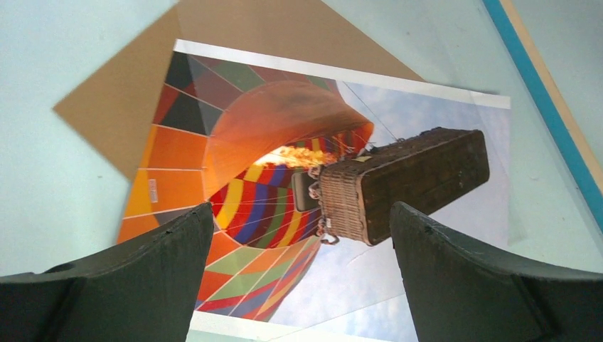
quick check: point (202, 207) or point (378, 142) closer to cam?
point (202, 207)
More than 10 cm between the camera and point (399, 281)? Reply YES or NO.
YES
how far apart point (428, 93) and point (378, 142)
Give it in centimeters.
That's roughly 8.7 cm.
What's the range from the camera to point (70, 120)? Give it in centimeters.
32.6 cm, roughly.
